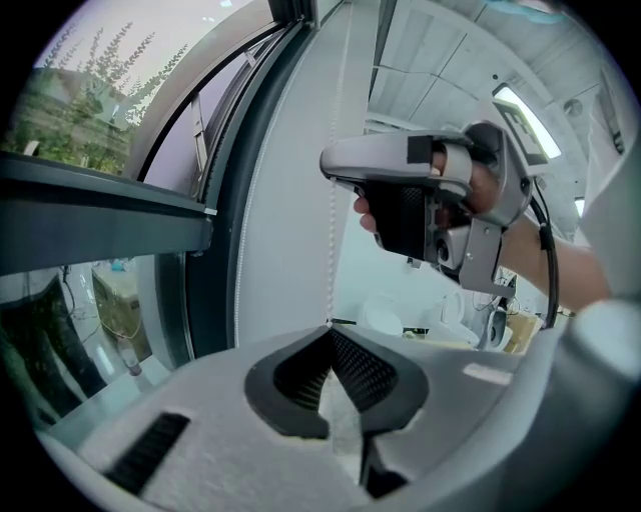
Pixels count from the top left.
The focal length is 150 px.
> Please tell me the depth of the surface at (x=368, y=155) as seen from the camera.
Approx. 3.4 inches.
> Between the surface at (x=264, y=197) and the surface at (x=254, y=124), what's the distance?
Approx. 6.8 inches.
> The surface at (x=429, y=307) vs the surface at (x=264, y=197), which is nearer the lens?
The surface at (x=264, y=197).
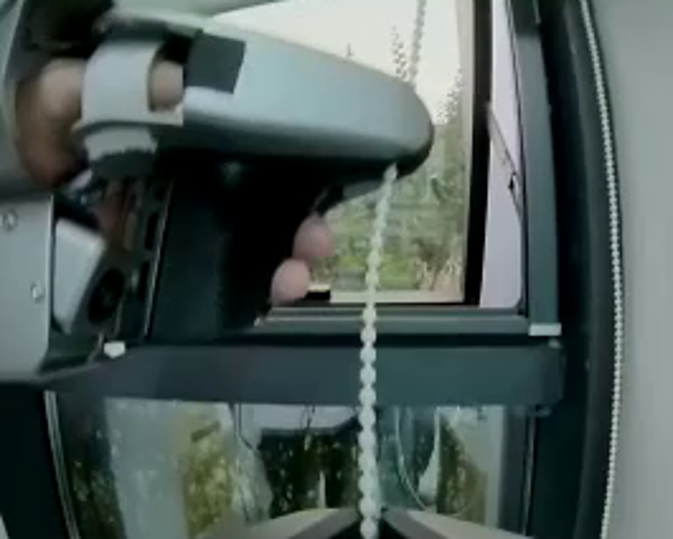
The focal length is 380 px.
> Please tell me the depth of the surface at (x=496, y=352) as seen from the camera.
Approx. 14.0 inches.
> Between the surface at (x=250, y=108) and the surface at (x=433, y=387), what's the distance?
Approx. 13.0 inches.
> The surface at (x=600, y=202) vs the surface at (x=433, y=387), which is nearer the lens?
The surface at (x=600, y=202).
